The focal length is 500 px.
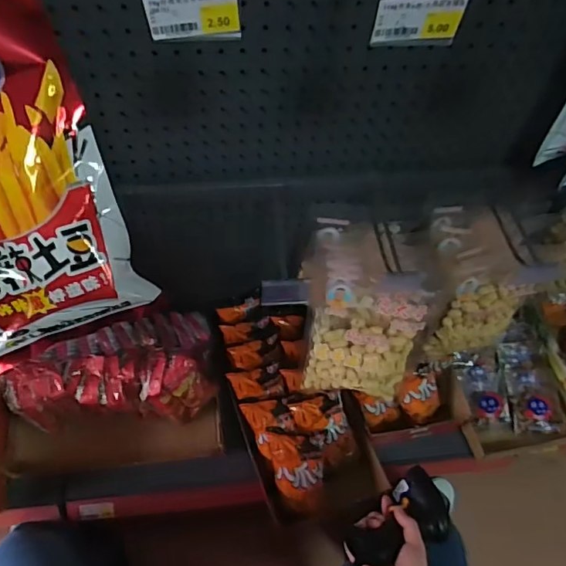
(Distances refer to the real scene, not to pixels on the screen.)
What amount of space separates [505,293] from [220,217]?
1.483ft

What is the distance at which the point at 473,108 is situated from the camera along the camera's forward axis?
0.689 meters

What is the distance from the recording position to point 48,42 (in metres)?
0.374

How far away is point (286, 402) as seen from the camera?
0.843m

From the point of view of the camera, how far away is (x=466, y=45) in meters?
0.628

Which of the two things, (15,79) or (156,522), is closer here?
(15,79)

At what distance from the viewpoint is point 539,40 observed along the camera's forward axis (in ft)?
2.022

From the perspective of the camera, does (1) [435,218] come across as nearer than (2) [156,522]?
Yes

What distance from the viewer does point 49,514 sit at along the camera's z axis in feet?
2.715

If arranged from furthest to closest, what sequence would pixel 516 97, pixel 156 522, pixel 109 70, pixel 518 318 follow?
pixel 518 318
pixel 156 522
pixel 516 97
pixel 109 70

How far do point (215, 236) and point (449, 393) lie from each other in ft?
1.775

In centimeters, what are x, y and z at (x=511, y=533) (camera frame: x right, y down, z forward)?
(56.0, 62.1, 119.4)

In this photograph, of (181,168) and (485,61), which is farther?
(181,168)

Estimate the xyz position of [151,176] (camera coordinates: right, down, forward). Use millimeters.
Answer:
(-188, -147, 713)

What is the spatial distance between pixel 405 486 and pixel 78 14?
652 millimetres

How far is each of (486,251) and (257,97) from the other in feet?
1.368

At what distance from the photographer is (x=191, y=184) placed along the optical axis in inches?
29.19

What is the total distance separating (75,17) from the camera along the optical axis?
0.529 meters

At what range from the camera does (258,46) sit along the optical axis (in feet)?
1.947

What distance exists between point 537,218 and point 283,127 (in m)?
0.415

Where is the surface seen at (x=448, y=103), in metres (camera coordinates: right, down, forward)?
(0.212, -0.228, 0.684)

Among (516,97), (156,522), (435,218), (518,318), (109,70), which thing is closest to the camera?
(109,70)

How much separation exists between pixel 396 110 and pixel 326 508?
0.620 m
